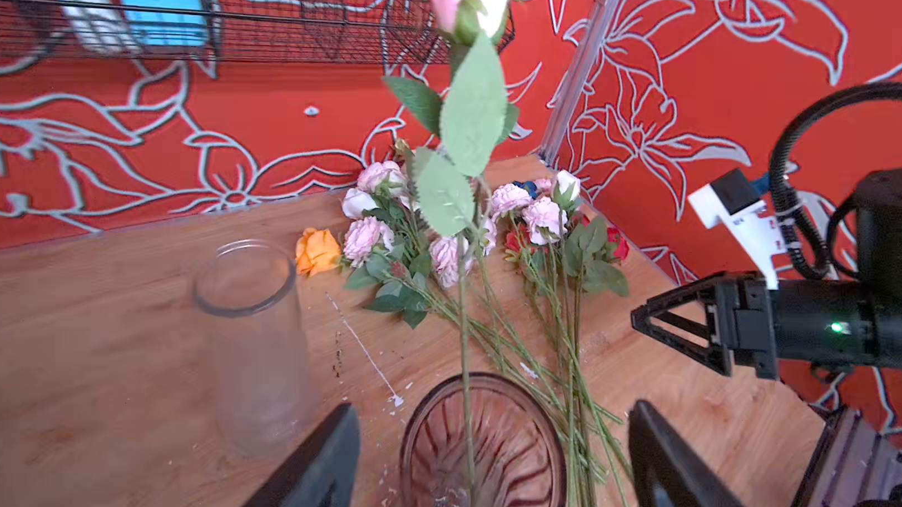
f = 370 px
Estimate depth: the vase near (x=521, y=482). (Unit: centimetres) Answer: about 23.0 centimetres
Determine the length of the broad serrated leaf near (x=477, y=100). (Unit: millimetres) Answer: about 61 millimetres
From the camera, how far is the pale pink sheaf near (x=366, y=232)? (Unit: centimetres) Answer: about 51.2 centimetres
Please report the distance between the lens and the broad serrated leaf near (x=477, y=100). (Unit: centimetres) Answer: about 19.5 centimetres
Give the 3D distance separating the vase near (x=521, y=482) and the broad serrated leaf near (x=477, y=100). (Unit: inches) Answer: about 8.5 inches
